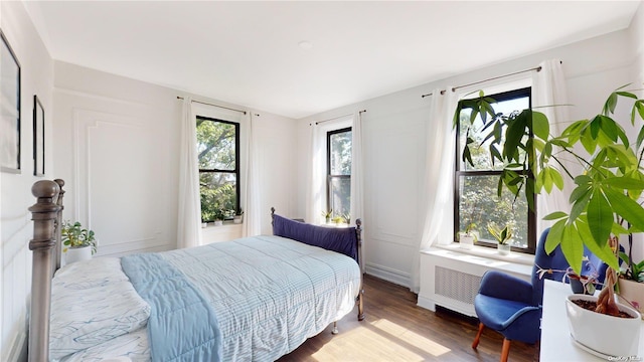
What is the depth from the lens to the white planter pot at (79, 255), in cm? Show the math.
Opposite edges: (63, 256), (92, 251)
Physical span parallel to the image plane ≈ 27.6 cm
Apparent span = √((92 - 63)² + (256 - 251)²) = 29 px
Focal length ≈ 250 px
Distance from the camera = focal length × physical span / apparent span = 250 × 27.6 / 29 = 237.9 cm
